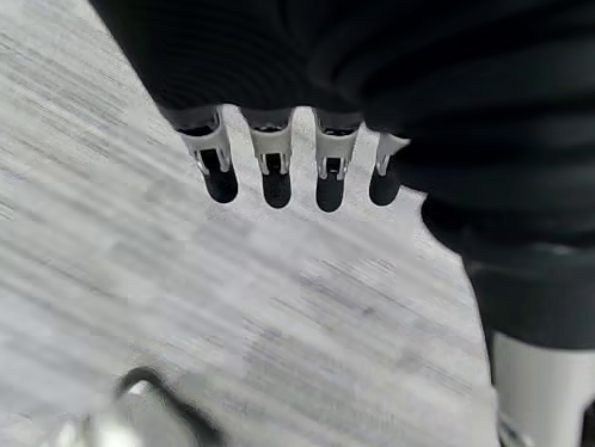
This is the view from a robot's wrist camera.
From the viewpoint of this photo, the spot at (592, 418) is 2.8 inches away.
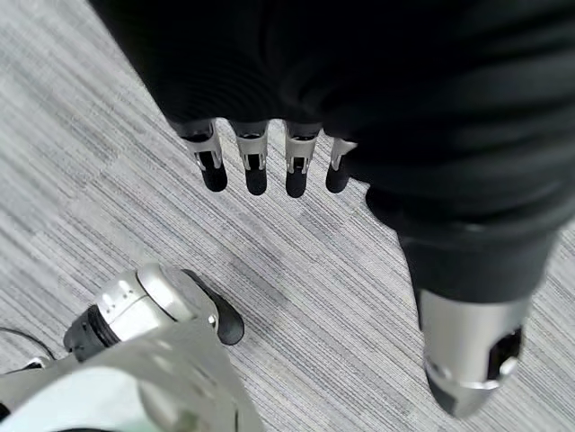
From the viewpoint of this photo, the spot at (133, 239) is 21.6 inches away.
